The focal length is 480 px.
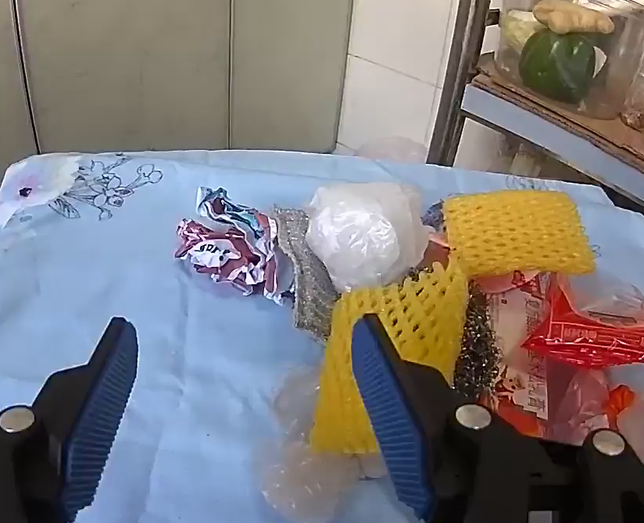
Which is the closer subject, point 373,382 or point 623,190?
point 373,382

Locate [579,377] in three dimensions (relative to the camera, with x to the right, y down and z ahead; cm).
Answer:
(13.2, 6.1, 21.7)

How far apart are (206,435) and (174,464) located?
0.070 ft

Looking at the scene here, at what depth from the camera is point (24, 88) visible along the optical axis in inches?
22.07

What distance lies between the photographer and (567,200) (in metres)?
0.25

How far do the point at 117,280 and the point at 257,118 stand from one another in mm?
780

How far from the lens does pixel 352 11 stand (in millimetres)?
1033

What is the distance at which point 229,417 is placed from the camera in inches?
8.65

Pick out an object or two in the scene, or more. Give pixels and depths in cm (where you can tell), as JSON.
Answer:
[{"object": "crumpled foil wrapper", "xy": [228, 250], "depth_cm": 25.2}, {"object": "desk", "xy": [64, 300], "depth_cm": 25.1}, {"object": "clear bubble-like film", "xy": [302, 464]}, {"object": "bent yellow foam net", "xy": [402, 337]}, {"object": "white plastic bag", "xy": [357, 238], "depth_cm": 21.9}]

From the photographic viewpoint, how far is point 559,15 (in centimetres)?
43.8

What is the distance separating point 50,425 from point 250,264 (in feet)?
0.61

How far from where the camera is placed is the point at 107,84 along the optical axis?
0.67 metres

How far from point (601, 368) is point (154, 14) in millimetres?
755

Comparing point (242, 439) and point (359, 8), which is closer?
point (242, 439)

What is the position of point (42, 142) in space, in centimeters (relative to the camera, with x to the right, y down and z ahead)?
(-42.4, -17.7, 63.1)

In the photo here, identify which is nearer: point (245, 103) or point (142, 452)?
point (142, 452)

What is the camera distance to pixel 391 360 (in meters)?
0.10

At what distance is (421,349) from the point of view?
0.17 m
